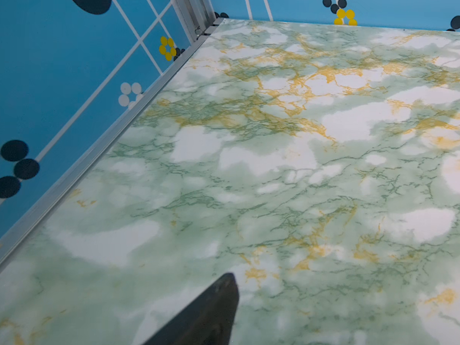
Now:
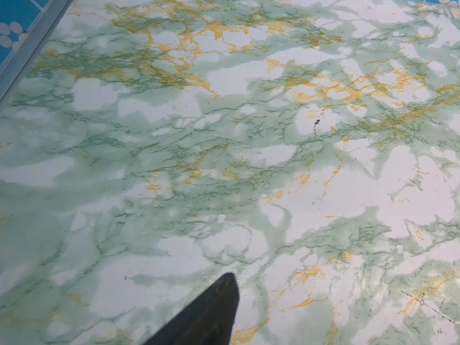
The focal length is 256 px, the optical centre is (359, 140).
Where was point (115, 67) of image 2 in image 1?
[222, 114]
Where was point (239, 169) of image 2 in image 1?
[377, 246]
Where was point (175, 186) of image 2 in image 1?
[286, 273]
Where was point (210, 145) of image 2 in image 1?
[332, 208]
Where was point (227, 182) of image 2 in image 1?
[361, 268]
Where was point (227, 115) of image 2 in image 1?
[350, 167]
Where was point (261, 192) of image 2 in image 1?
[417, 290]
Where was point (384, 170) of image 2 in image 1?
out of view
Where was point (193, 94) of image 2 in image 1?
[306, 141]
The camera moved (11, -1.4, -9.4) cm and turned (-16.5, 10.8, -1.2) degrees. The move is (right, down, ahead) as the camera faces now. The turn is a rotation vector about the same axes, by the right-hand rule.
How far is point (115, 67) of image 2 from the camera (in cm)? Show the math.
Match in image 1: (222, 114)
Lens distortion: small, but non-square pixels can throw off triangulation
Depth by eye ≈ 30.0 cm
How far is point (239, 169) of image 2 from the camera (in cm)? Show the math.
Match in image 1: (377, 246)
Lens distortion: small, but non-square pixels can throw off triangulation
Depth by eye ≈ 28.4 cm
